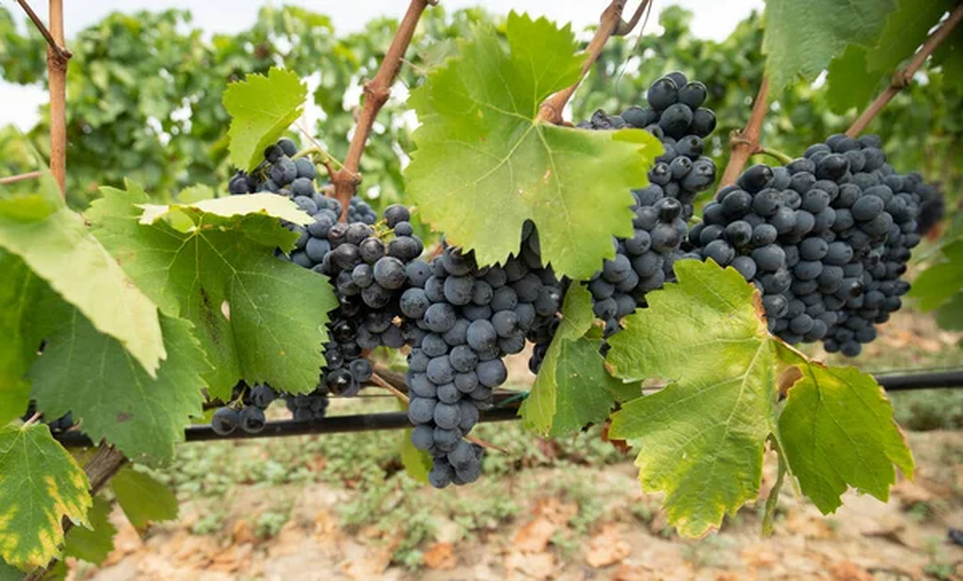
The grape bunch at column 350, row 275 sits 0.404 m from the camera.
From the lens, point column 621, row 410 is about 0.412 m away.
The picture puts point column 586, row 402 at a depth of 0.425 m.
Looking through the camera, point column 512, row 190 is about 0.364 m away.
